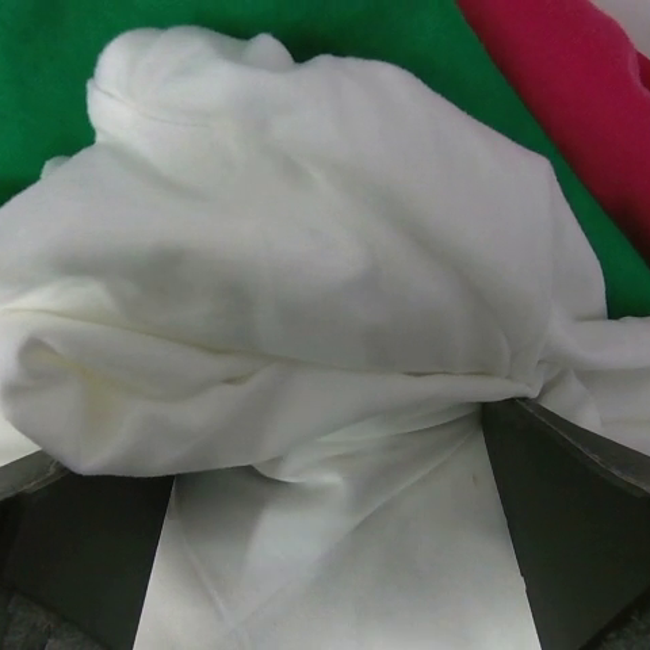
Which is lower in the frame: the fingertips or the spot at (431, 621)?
the spot at (431, 621)
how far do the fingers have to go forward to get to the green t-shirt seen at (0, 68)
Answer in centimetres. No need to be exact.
3 cm
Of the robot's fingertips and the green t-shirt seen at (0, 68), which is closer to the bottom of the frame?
the robot's fingertips
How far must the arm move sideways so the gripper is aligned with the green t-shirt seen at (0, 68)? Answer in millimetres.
66 mm left
